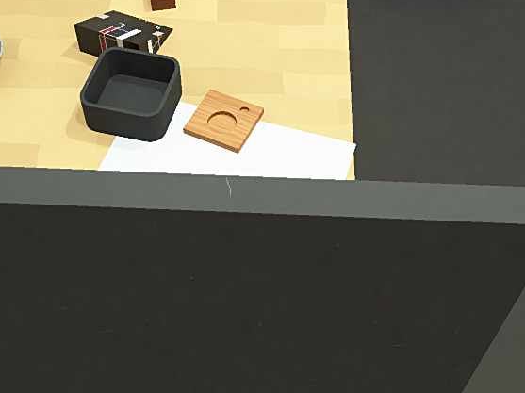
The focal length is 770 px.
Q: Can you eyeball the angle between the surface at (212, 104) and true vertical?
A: 90°
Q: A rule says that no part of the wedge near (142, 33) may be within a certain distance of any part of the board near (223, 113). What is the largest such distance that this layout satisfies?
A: 11 cm
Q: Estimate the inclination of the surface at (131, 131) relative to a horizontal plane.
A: 90°
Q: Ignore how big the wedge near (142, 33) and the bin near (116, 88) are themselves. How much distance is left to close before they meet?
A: 1 cm
